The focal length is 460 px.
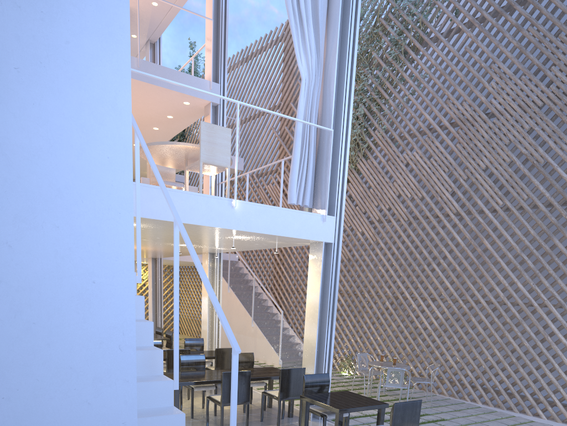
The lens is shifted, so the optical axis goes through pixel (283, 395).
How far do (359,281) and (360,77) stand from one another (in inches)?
81.6

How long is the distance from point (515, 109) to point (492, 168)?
1.44 ft

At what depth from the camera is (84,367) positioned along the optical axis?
0.59m

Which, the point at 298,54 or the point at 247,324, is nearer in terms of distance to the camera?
the point at 298,54

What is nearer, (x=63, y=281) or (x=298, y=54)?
(x=63, y=281)

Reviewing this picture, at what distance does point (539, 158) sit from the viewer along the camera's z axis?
140 inches

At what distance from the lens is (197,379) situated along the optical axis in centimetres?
290

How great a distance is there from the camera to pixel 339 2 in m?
2.70

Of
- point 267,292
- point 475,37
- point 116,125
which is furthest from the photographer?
point 267,292

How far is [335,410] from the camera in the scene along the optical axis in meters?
2.36

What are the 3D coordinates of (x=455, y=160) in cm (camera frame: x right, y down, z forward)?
(157, -216, 416)

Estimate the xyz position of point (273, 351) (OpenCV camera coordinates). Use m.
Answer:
(-0.12, -0.54, 5.53)

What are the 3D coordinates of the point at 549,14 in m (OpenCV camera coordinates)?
(1.99, -2.86, 3.41)

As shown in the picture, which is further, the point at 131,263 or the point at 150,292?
the point at 150,292

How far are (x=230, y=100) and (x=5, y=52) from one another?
2.31 metres

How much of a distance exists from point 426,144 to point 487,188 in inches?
32.3

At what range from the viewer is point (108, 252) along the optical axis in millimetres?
577

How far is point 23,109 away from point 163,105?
15.2 ft

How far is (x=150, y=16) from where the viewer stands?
196 inches

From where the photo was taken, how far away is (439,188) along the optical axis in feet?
14.0

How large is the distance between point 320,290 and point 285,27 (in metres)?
4.70

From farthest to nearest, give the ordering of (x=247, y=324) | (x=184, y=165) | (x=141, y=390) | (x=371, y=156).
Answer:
(x=247, y=324), (x=371, y=156), (x=184, y=165), (x=141, y=390)

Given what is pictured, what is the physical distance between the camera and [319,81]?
2867mm
